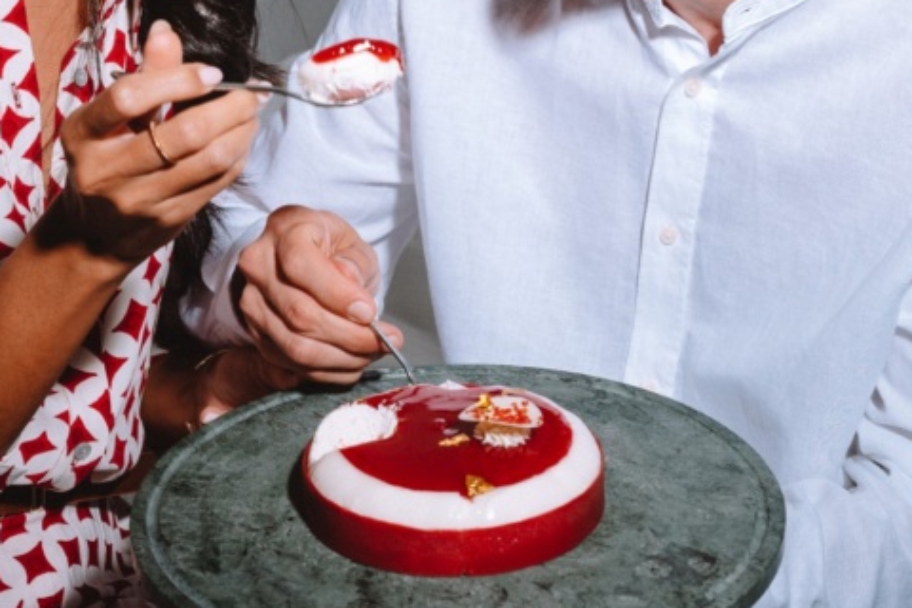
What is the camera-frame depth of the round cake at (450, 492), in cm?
102.3
